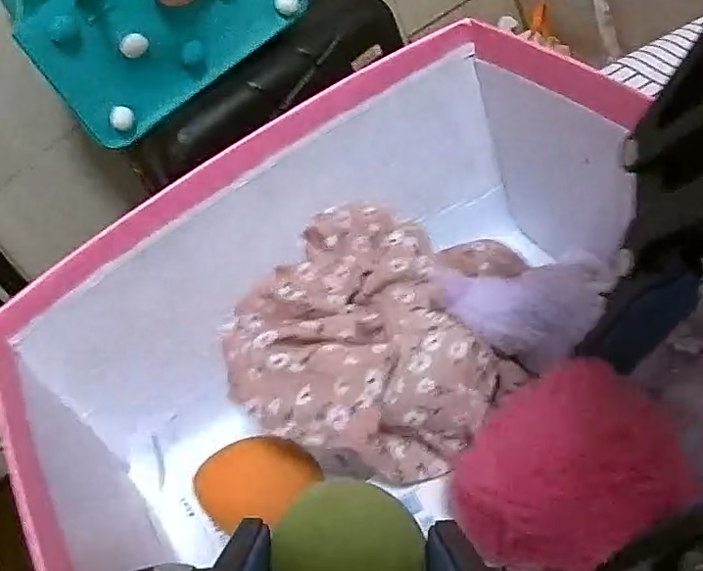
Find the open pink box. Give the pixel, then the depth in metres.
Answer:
[237, 150], 0.232 metres

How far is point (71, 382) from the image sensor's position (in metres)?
0.24

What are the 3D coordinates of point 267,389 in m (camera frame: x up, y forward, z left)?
(-0.028, 0.197, 0.023)

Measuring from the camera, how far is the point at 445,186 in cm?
28.2

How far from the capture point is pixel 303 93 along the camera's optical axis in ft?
2.62

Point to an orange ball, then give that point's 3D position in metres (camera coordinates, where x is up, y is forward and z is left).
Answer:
(242, 483), at (-0.064, 0.231, 0.036)

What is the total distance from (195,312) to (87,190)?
2.452 feet

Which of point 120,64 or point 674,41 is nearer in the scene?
point 674,41

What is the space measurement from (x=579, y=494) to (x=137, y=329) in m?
0.16

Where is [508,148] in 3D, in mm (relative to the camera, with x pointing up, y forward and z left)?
(53, 271, -59)

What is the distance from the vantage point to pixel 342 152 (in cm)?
25.0

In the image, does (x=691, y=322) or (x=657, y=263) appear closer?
(x=657, y=263)

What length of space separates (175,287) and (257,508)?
0.260 ft

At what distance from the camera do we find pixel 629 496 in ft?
0.48

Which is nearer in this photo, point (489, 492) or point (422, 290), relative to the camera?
point (489, 492)

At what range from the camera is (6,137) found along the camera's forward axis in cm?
82.6

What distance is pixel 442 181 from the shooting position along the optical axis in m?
0.28

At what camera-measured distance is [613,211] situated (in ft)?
0.78

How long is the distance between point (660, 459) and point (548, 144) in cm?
13.2
